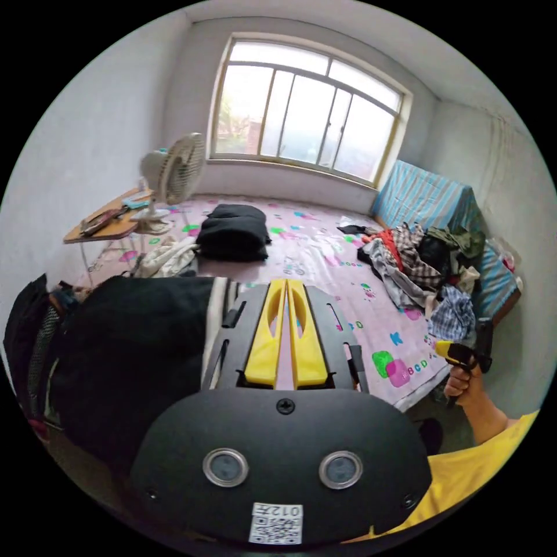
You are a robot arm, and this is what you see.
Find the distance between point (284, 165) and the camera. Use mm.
1754 millimeters from the camera.
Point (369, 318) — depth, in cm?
It's roughly 80.7 centimeters from the lens.
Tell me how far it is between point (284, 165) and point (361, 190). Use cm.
About 118.4 centimeters.
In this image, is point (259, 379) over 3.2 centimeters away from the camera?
yes
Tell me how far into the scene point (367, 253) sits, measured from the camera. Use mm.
It's 1230 millimeters away.
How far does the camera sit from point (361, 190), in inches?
The camera is 79.3 inches from point (361, 190).
